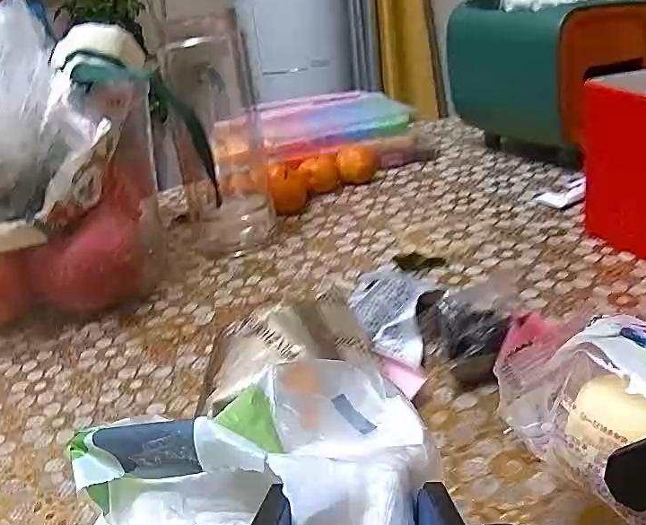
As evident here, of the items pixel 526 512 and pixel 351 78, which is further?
pixel 351 78

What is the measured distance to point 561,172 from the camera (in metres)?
0.563

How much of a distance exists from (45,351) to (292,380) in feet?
1.019

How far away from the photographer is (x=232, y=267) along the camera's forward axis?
1.580 feet

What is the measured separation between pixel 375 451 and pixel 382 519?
0.018m

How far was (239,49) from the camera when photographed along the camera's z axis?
460 mm

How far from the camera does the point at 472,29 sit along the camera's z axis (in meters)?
0.584

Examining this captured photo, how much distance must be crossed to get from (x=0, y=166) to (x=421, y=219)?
30.4 cm

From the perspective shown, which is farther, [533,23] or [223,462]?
[533,23]

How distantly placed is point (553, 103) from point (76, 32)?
37.8 centimetres

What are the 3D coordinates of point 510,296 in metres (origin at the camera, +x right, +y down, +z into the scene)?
(0.110, 0.019, 0.385)

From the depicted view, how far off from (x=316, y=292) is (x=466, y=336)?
13.7 centimetres

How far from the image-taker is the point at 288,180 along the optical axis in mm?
554

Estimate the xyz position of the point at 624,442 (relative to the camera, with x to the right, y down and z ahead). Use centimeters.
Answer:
(7.9, 4.6, 15.9)

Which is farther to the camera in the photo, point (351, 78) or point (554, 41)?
point (351, 78)

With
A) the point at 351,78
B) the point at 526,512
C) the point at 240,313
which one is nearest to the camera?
the point at 526,512

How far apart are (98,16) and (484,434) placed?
164.7cm

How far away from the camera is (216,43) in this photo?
44.5cm

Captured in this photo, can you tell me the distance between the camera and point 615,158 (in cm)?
40.1

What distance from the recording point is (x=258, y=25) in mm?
1717

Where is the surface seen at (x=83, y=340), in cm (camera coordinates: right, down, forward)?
(-15.6, 4.8, 41.7)

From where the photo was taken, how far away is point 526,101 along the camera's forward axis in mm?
557

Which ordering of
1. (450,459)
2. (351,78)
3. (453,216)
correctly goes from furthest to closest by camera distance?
(351,78)
(453,216)
(450,459)
